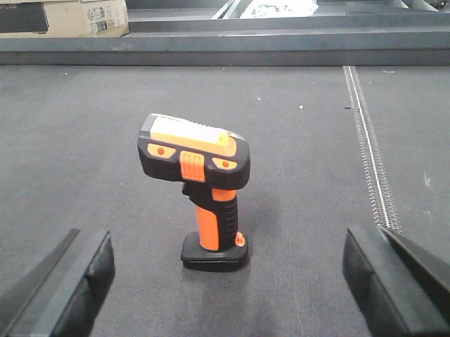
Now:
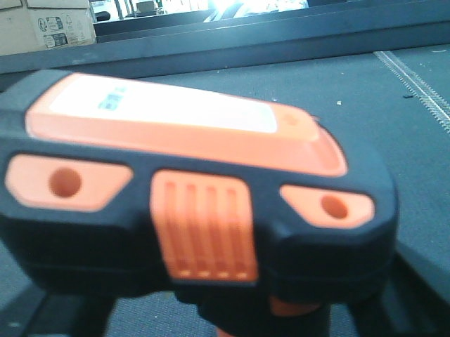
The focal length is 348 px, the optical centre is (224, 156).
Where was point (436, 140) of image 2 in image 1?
[349, 140]
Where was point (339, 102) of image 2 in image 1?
[301, 107]
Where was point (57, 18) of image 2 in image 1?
[101, 8]
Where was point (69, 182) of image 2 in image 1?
[161, 151]
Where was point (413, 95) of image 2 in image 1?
[351, 107]
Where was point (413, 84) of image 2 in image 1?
[355, 98]
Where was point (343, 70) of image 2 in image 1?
[314, 80]
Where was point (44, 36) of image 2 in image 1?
[91, 24]
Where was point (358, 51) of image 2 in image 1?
[331, 64]
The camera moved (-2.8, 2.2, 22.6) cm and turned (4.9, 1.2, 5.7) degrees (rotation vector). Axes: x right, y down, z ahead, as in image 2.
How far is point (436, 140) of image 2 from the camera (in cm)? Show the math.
Match in image 1: (349, 140)
Lens distortion: small
Corrected for the turn = (349, 140) rotated by (-4.9, -1.2, -5.7) degrees = (340, 158)
Shift in x = 340 - 436 = -96 px
Pixels from centre = 340 - 224 = 116 px
Depth = (focal length × move right - pixels from centre × move ahead) / shift = (348 × (-2.8) - 116 × 22.6) / (-96) = (-974.4 - 2621.6) / (-96) = -3596 / (-96) = 37.5 cm
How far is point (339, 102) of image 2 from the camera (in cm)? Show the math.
Match in image 1: (301, 107)
Lens distortion: small
Corrected for the turn = (301, 107) rotated by (-4.9, -1.2, -5.7) degrees = (289, 130)
Shift in x = 289 - 339 = -50 px
Pixels from centre = 289 - 224 = 65 px
Depth = (focal length × move right - pixels from centre × move ahead) / shift = (348 × (-2.8) - 65 × 22.6) / (-50) = (-974.4 - 1469) / (-50) = -2443.4 / (-50) = 48.9 cm
